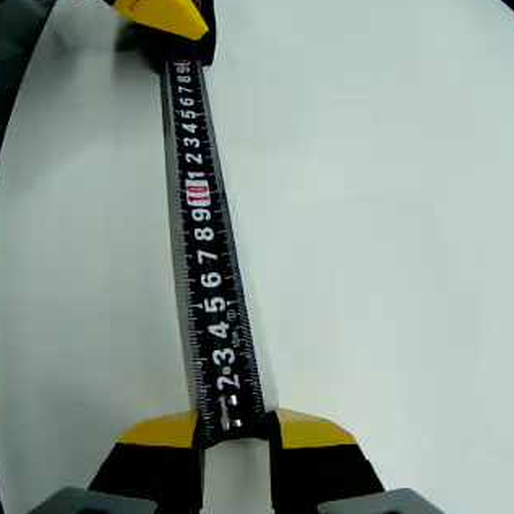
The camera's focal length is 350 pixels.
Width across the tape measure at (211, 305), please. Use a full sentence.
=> To grasp the tape measure at (211, 305), the gripper must open about 2.3 cm.
